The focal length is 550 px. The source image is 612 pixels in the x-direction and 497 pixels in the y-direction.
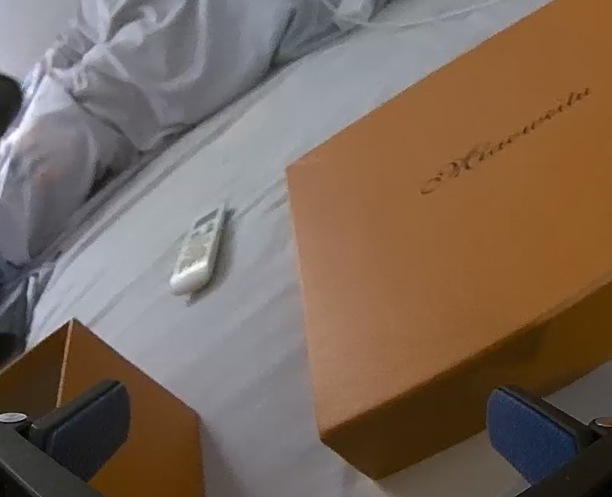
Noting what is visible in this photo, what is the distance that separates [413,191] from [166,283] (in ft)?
0.99

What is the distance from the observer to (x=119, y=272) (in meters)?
0.63

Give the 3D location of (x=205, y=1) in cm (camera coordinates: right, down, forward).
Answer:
(-16.2, -39.7, 82.4)

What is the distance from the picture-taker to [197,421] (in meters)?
0.35

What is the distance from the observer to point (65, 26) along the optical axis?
4.003ft

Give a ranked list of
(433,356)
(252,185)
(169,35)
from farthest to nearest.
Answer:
1. (169,35)
2. (252,185)
3. (433,356)

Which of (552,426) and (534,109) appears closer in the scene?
(552,426)

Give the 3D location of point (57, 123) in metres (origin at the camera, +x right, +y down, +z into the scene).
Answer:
(-0.435, -0.221, 0.893)

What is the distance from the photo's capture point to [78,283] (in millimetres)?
701

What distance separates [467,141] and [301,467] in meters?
0.20

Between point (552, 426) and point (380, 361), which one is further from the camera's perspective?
point (380, 361)

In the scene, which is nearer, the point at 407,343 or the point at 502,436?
the point at 502,436

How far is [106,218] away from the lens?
831 millimetres

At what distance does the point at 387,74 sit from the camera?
0.57 meters

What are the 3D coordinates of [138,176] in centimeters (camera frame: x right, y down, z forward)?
(-27.3, -11.8, 87.9)

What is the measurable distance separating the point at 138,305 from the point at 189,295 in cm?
8.1

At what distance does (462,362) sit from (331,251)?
0.12 meters

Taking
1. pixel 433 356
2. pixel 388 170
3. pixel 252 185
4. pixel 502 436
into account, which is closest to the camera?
pixel 502 436

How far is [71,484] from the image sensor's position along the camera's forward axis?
2.71 inches

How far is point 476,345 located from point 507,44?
233mm

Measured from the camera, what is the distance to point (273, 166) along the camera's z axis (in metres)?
0.57

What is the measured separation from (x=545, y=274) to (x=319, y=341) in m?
0.11

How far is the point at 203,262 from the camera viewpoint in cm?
47.5
